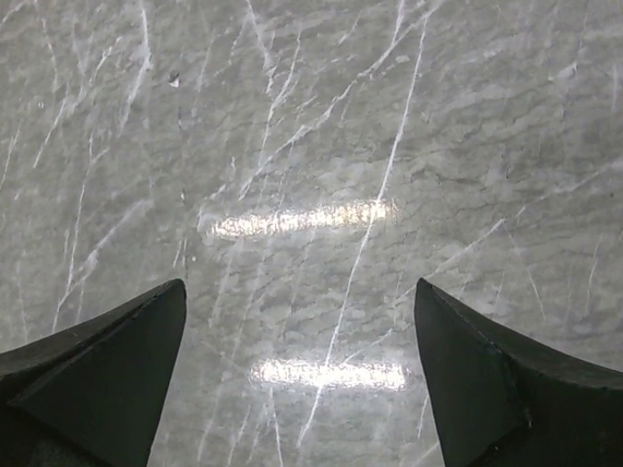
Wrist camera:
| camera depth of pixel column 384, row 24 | 12 inches |
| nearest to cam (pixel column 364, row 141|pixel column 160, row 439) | pixel column 364, row 141 |
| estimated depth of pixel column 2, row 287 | 18 inches |
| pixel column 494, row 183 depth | 11 inches |
